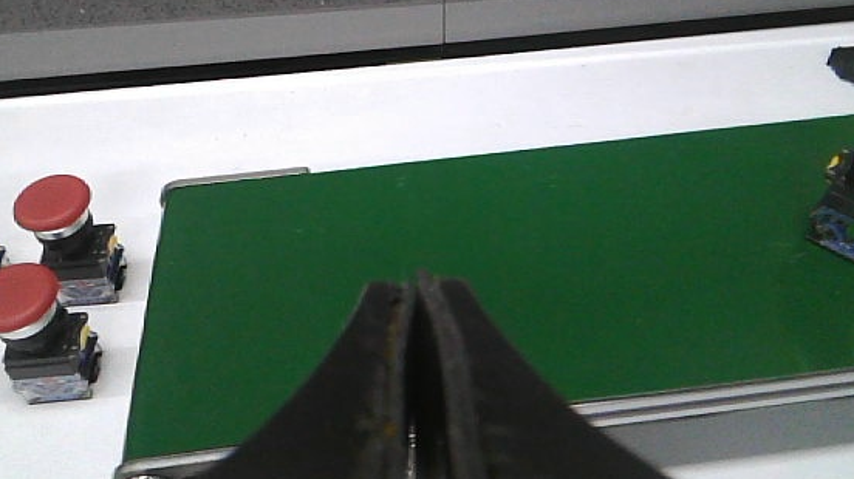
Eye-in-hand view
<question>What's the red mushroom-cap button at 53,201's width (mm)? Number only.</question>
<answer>37</answer>
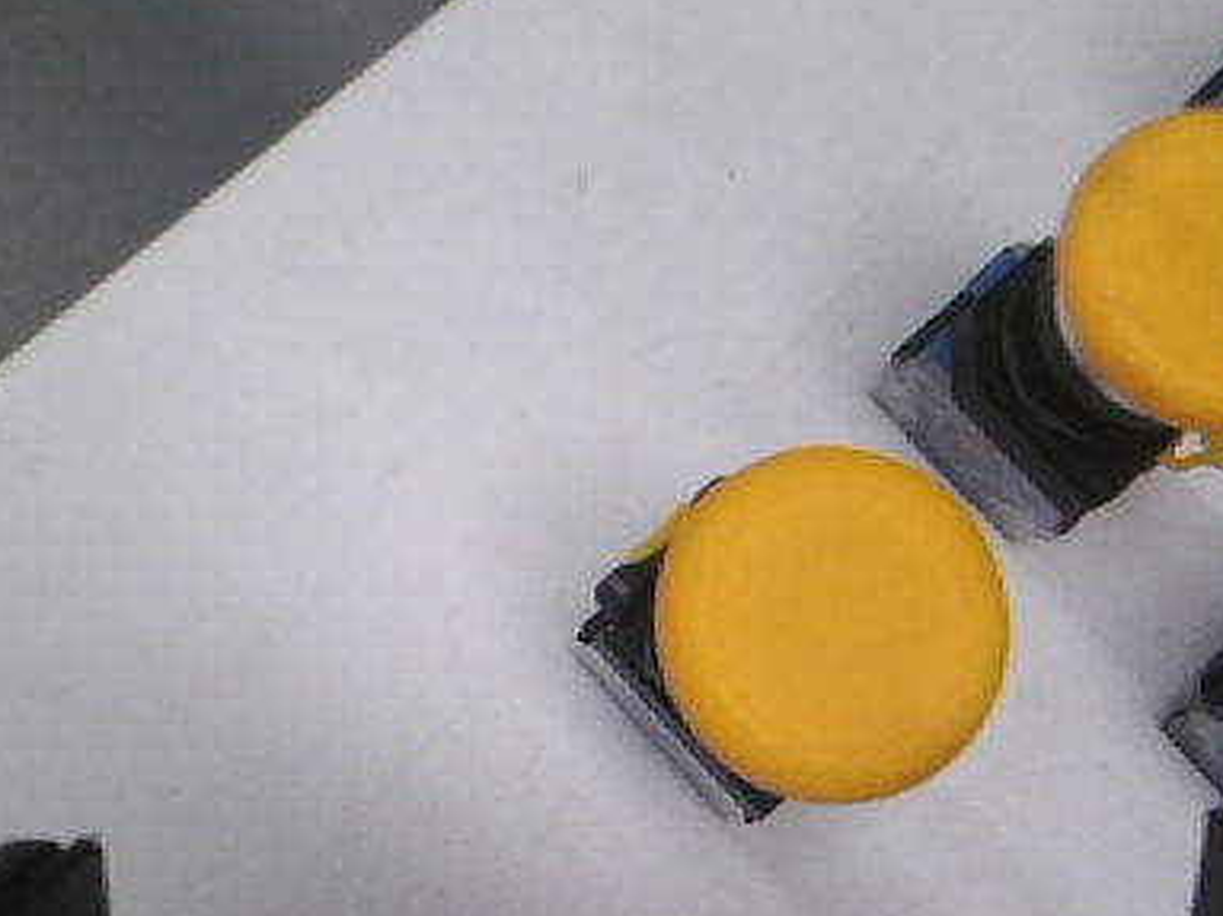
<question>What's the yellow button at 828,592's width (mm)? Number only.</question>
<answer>38</answer>
